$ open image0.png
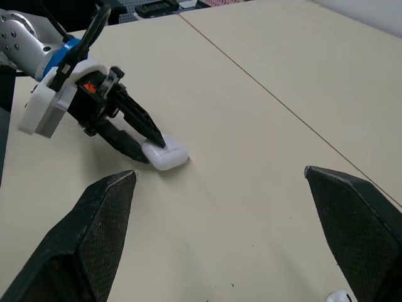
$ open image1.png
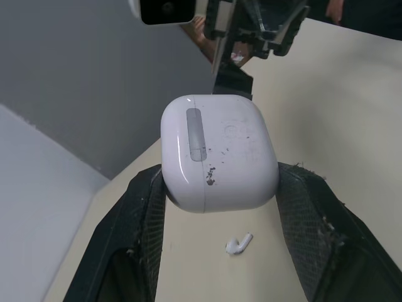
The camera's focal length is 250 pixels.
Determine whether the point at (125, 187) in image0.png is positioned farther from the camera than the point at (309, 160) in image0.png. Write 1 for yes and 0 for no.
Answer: 0
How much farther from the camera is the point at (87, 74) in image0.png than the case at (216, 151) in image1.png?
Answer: 14.8 cm
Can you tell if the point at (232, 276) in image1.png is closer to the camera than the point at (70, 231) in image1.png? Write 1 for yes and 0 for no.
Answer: 1
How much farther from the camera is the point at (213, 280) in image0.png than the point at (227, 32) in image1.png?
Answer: 6.0 cm
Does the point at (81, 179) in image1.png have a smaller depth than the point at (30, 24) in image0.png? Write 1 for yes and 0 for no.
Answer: 0
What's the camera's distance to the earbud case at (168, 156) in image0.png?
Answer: 26.7 cm
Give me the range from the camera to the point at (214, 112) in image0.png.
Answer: 36.0 cm
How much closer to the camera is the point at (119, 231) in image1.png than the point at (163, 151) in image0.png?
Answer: 20.6 cm
